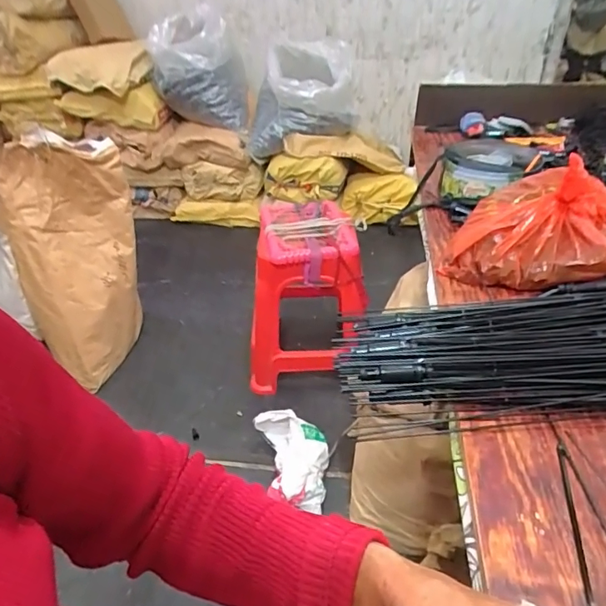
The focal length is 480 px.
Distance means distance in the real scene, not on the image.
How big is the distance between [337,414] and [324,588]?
1.24 m

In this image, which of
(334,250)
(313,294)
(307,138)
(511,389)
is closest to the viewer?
(511,389)

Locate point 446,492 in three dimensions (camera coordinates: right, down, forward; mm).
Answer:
(283, 373, 945)

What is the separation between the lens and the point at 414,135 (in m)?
1.35

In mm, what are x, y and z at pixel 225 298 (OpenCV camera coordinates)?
(-336, -20, 2073)

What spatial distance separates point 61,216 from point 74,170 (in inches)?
6.30

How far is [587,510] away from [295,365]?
1.12 meters

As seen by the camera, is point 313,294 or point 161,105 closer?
point 313,294

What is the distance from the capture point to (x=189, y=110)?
7.808 ft

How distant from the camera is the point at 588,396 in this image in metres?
0.51

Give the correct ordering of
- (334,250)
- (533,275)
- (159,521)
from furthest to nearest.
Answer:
(334,250), (533,275), (159,521)

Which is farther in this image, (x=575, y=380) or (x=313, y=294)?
(x=313, y=294)

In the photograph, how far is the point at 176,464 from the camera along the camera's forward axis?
361 millimetres

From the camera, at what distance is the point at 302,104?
2.28 m

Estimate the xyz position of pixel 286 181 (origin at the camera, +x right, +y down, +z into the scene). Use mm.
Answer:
(-81, -606, 2403)

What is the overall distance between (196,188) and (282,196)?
1.517ft

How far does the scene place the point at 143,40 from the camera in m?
2.33

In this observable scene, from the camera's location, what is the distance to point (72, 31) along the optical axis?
2293mm

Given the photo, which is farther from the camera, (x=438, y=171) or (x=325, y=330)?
(x=325, y=330)

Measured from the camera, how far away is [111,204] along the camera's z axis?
4.891ft

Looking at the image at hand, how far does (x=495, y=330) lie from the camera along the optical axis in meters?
0.59

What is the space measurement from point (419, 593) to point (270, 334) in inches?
49.90

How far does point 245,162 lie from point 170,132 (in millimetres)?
472
